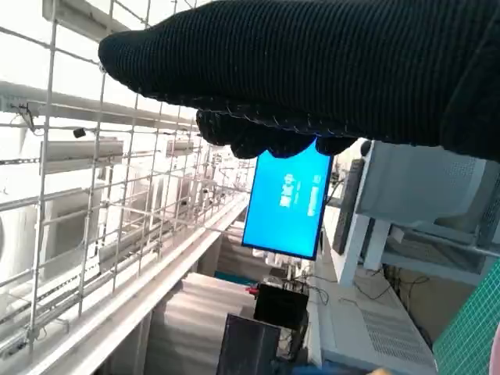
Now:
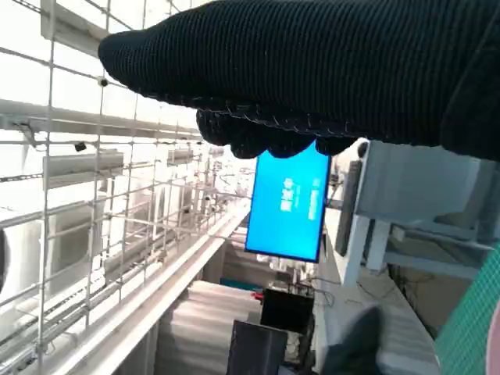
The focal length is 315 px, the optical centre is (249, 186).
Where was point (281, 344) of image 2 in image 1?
[274, 339]
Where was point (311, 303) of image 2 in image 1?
[305, 300]
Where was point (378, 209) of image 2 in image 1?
[378, 209]
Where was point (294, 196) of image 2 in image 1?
[294, 192]
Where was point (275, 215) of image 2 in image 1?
[274, 210]
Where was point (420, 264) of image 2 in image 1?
[417, 266]
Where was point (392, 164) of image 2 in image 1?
[396, 164]
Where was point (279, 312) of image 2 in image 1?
[273, 308]
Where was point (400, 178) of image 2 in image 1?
[403, 178]
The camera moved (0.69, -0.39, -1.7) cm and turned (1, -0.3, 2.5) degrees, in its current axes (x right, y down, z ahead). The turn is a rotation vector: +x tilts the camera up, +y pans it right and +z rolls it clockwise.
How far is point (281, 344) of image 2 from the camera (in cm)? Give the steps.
Match in image 1: (274, 339)
Lens distortion: small
Corrected for the turn = (274, 339) rotated by (-1, 0.3, -2.5) degrees = (283, 345)
Shift in x = 283 - 281 = 2 px, too small to triangulate
Depth: about 189.7 cm
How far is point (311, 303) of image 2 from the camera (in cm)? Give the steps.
Match in image 1: (305, 300)
Lens distortion: small
Corrected for the turn = (305, 300) rotated by (-1, 0.3, -2.5) degrees = (312, 304)
Shift in x = 312 - 311 = 1 px, too small to triangulate
Depth: about 209.7 cm
